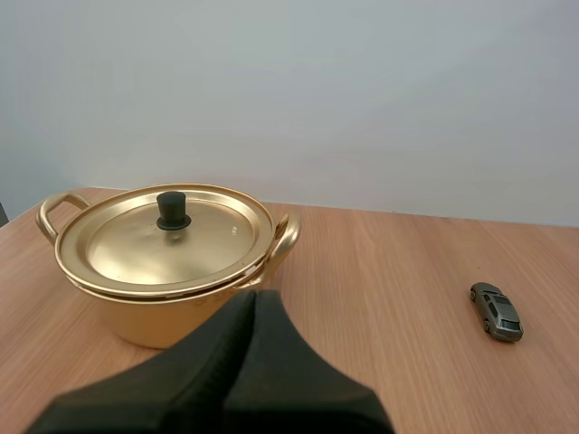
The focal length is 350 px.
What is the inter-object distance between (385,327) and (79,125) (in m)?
0.455

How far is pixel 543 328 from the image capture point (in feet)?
1.048

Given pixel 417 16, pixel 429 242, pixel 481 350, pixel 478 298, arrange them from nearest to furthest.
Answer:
1. pixel 481 350
2. pixel 478 298
3. pixel 417 16
4. pixel 429 242

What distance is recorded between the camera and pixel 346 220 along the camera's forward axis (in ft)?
1.561

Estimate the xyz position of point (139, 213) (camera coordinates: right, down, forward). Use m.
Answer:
(-0.137, -0.002, 0.309)

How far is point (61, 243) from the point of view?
25.4cm

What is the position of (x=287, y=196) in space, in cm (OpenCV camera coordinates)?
(-1.2, -2.8, 50.1)

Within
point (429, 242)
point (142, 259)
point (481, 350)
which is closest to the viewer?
point (142, 259)

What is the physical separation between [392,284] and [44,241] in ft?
1.252

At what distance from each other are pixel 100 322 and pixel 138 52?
1.011 ft

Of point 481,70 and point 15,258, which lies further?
point 481,70

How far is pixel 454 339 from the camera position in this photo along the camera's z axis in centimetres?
30.2

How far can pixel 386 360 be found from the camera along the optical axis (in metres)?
0.279

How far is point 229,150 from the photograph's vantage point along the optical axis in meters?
0.471

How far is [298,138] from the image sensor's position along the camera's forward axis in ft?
1.499

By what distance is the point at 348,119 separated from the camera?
441mm

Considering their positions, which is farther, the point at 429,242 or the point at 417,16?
the point at 429,242

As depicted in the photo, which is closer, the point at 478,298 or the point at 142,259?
the point at 142,259

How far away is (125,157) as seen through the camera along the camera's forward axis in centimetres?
48.4

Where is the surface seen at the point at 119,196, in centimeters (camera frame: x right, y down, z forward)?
(-16.2, -1.8, 32.3)

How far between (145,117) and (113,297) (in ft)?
0.995

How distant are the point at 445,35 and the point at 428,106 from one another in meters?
0.078

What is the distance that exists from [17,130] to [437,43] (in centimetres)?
54.7
